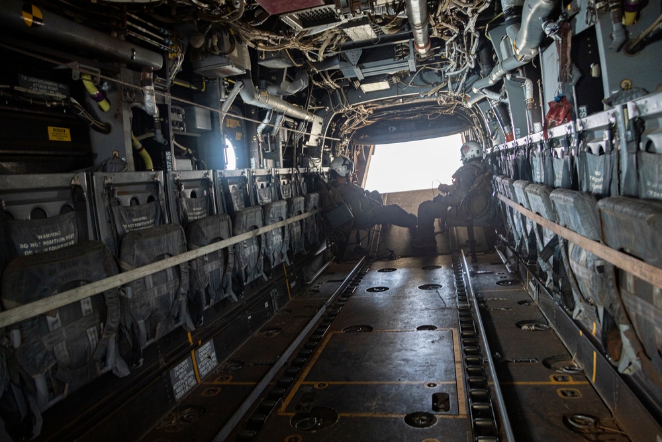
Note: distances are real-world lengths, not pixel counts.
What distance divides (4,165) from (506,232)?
7.54 meters

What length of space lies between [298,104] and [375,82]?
178 cm

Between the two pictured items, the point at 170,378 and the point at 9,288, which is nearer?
the point at 9,288

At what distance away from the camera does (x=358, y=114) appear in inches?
479

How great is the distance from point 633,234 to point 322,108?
8.85 m

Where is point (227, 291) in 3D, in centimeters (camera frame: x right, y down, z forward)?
(-122, 83, 509)

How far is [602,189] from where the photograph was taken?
9.70ft

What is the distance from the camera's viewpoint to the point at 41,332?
2.70 m

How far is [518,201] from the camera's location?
564 centimetres

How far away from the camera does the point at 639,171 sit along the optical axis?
241cm

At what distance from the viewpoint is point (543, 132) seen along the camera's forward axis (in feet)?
15.2

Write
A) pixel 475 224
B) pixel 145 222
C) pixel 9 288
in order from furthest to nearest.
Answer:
pixel 475 224 → pixel 145 222 → pixel 9 288

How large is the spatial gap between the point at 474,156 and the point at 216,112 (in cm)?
683

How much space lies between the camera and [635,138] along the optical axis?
2457 mm

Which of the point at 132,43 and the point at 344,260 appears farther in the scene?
the point at 344,260

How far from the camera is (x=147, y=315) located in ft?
12.1

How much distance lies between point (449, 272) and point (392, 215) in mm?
2173

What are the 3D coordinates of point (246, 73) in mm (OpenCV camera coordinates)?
(-1268, -2218, 6508)

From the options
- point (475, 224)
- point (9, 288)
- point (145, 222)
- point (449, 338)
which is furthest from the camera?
point (475, 224)

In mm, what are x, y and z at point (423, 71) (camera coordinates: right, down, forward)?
(2062, -3326, 9672)

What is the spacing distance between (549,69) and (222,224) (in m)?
4.20

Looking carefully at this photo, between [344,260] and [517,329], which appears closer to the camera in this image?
[517,329]

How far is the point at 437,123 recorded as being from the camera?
1476 centimetres
